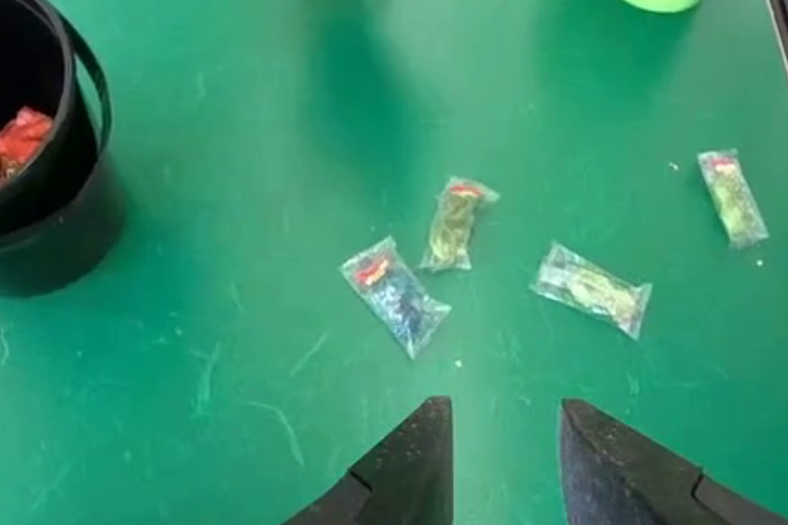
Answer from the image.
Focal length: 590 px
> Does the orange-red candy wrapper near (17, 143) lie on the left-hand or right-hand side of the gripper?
left
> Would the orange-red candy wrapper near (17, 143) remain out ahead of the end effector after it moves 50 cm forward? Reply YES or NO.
NO
